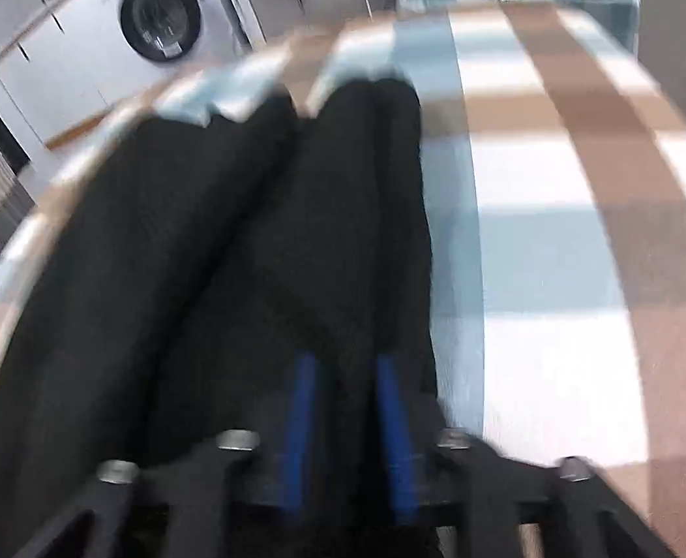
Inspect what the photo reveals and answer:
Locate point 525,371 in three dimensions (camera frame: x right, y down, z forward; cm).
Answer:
(7.1, 3.7, 14.1)

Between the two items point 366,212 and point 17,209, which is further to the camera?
point 17,209

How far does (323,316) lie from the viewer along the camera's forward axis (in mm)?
139

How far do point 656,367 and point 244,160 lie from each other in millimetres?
207

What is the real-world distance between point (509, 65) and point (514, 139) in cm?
11.1

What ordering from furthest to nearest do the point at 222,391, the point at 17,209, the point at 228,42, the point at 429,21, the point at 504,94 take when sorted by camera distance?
1. the point at 228,42
2. the point at 17,209
3. the point at 429,21
4. the point at 504,94
5. the point at 222,391

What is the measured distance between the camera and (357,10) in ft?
4.12

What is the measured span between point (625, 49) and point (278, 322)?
1040mm

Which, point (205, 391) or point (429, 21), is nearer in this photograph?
point (205, 391)

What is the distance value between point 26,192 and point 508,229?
174.8cm

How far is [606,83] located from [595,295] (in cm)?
19.3

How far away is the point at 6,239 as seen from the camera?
3.811ft

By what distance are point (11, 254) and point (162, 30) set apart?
1.78 meters

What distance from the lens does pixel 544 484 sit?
0.07 metres

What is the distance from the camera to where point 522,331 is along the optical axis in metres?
0.15

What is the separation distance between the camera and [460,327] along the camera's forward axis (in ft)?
0.53

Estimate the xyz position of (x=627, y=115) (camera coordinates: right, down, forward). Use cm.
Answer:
(18.9, -10.6, 19.6)

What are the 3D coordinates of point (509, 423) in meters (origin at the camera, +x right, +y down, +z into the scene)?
(0.061, 0.054, 0.131)

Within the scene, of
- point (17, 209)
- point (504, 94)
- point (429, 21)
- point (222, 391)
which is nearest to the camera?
point (222, 391)

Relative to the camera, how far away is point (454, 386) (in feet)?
0.48

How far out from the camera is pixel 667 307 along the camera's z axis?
0.12 m

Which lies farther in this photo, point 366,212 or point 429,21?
point 429,21

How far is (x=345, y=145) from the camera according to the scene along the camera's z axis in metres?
0.19
